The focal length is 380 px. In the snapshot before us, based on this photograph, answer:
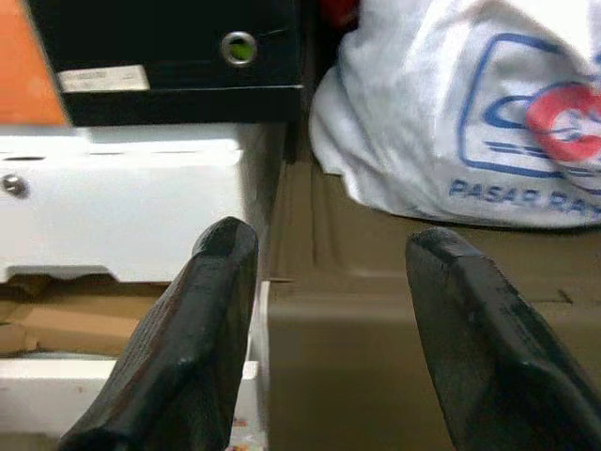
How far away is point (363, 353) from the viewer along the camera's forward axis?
0.24m

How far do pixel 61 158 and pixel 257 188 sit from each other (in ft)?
0.63

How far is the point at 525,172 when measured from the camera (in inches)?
11.58

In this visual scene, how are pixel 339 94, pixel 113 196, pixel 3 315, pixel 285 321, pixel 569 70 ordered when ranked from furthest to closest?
pixel 3 315, pixel 339 94, pixel 113 196, pixel 569 70, pixel 285 321

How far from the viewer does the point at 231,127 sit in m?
0.36

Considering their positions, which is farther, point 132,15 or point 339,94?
point 339,94

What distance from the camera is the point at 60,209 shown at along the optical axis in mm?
383

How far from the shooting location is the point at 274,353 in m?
0.24

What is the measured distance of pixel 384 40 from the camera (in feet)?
1.11

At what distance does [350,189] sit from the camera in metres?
0.38

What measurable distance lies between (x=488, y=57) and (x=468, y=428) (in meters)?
0.29

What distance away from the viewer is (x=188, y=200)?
377mm

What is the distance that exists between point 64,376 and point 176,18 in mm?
490

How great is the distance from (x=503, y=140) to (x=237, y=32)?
22.4cm

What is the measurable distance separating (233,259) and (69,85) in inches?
13.02

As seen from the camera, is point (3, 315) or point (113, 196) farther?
point (3, 315)

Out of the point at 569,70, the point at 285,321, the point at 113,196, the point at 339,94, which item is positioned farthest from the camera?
the point at 339,94

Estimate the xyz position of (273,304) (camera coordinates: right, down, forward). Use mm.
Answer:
(-17, 51, 233)

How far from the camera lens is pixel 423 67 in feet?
0.97

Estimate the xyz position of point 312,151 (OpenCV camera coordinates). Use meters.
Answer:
(0.013, -0.081, 0.445)

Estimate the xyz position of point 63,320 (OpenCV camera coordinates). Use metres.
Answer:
(-0.335, 0.141, 0.533)

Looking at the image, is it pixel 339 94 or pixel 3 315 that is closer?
pixel 339 94

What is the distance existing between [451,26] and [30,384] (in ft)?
2.18
